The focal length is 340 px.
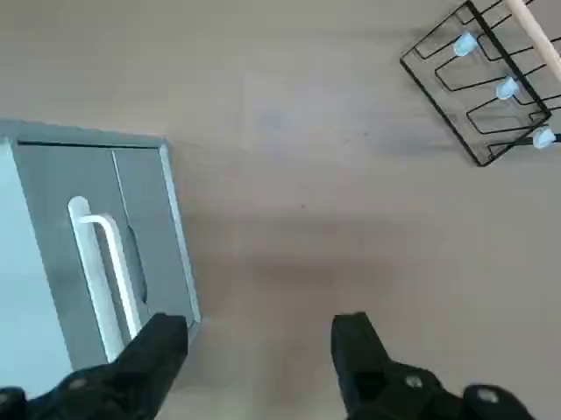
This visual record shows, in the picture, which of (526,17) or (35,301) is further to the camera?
(526,17)

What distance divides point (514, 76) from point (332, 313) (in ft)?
1.641

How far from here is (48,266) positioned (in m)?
0.286

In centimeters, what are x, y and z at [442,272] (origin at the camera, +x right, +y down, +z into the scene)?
(28.3, 10.5, 60.1)

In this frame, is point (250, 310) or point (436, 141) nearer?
point (436, 141)

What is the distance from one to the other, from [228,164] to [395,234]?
1.036 ft

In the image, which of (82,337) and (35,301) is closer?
(35,301)

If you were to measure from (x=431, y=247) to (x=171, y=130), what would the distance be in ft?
1.625

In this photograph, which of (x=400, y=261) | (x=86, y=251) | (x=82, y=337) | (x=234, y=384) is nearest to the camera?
(x=82, y=337)

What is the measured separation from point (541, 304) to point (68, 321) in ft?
2.372

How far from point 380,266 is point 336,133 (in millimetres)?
247

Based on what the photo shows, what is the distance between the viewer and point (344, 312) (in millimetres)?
621

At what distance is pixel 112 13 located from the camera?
21.70 inches

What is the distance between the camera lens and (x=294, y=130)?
57.0cm

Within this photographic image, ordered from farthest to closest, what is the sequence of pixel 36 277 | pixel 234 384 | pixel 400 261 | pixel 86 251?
pixel 234 384
pixel 400 261
pixel 86 251
pixel 36 277

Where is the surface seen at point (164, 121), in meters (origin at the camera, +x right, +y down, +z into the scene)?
(-0.203, -0.158, 0.577)

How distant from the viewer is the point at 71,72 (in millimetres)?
569

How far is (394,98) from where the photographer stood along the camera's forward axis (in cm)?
55.5

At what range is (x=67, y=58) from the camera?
56.6 centimetres

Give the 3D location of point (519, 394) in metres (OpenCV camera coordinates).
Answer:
(0.444, 0.341, 0.633)

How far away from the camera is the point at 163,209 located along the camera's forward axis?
0.555m

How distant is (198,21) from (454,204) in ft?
1.724

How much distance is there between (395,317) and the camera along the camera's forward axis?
61.8cm
